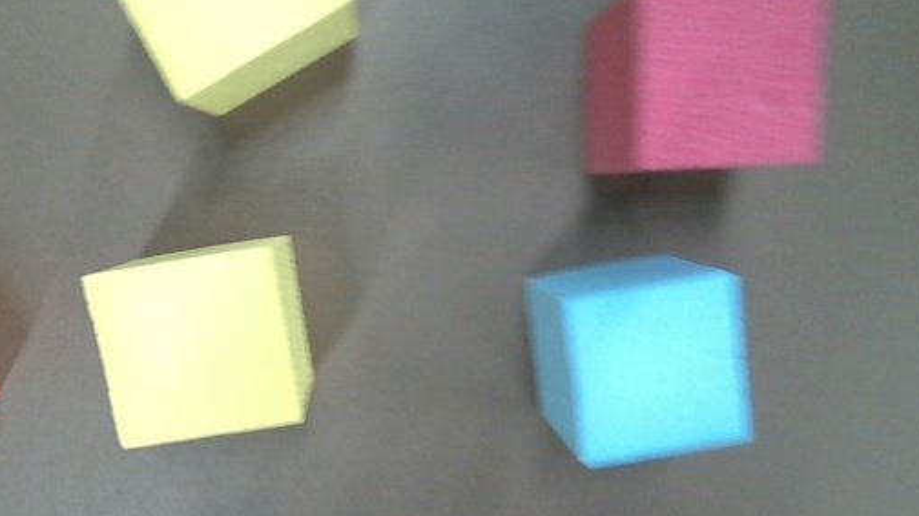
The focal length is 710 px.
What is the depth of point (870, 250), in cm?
29.6
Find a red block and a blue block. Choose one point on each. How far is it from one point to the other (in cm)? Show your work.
Red block: at (712, 72), depth ~ 22.6 cm
Blue block: at (642, 358), depth ~ 24.2 cm
Difference in the image plane ~ 9.5 cm
Depth difference = 24.2 - 22.6 = 1.6 cm
Total distance = sqrt(difference in the image plane**2 + depth difference**2) = sqrt(9.5**2 + 1.6**2) = 9.6 cm
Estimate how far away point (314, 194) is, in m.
0.284
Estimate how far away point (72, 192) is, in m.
0.280
